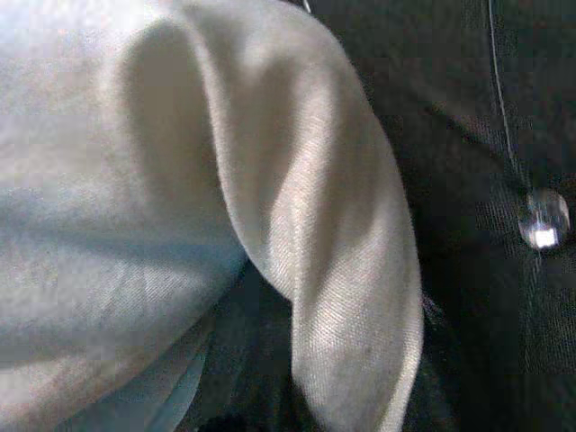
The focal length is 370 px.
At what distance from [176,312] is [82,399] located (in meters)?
0.023

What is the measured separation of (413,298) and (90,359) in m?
0.059

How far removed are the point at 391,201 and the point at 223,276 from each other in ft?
0.112

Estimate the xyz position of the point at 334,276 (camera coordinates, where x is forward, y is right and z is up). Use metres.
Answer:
(0.059, 0.007, -0.011)

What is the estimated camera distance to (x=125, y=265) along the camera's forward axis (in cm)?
6.4

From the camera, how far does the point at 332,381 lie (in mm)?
58

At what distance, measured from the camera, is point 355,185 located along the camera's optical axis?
6.0 cm

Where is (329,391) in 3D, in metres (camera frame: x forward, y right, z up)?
(0.058, 0.007, -0.029)

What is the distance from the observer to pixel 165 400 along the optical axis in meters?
0.072

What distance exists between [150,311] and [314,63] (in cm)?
5.2

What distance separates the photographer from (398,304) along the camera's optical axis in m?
0.061

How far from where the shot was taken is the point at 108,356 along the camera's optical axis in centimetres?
6.7

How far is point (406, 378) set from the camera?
5.9 centimetres

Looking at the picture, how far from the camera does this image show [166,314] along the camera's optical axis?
6.8cm

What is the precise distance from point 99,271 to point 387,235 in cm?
5.0

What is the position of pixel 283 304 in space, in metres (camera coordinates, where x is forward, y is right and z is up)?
(0.064, -0.001, -0.016)

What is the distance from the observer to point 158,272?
0.066m
